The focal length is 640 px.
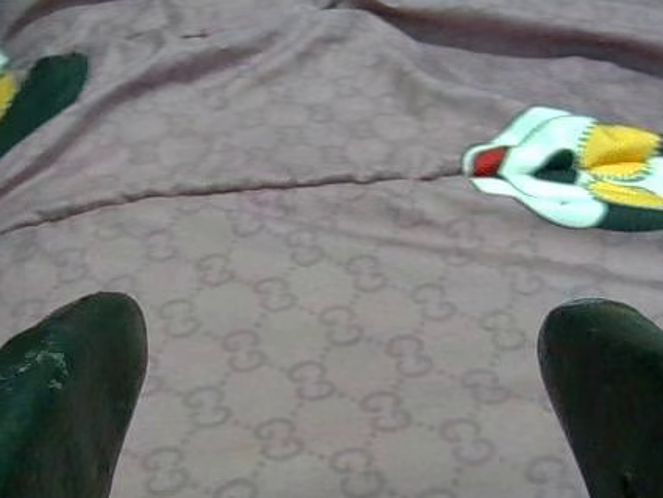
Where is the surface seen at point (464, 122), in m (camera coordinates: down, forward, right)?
(-0.059, 0.308, 0.062)

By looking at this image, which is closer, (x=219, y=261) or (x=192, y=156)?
(x=219, y=261)

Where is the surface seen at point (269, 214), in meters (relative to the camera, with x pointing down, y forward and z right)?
(-0.013, 0.254, -0.025)

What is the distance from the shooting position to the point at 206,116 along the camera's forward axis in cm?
30.1

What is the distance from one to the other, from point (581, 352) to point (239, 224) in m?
0.18

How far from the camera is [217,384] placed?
198 mm

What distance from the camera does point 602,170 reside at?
29.0cm

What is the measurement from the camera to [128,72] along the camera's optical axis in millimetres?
312

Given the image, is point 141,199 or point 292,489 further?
point 141,199

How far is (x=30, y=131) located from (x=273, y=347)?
0.19 m

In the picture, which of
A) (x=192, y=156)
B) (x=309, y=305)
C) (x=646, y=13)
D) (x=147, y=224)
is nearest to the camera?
(x=309, y=305)

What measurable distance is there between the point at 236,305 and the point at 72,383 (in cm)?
15.0

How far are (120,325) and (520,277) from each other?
179mm

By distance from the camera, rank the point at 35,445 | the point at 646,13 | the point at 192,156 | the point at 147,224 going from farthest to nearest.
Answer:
the point at 646,13
the point at 192,156
the point at 147,224
the point at 35,445

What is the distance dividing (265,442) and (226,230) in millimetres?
91

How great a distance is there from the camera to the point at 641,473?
7.3 centimetres

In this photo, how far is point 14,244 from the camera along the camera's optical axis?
0.25 m

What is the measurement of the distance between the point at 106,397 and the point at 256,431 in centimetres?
11.0

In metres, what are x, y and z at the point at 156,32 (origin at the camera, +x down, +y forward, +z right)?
(-0.116, 0.345, -0.094)

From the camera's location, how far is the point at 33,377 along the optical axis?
2.61 inches

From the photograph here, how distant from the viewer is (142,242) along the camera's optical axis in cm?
24.0

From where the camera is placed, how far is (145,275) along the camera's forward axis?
0.748ft

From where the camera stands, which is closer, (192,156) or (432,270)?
(432,270)
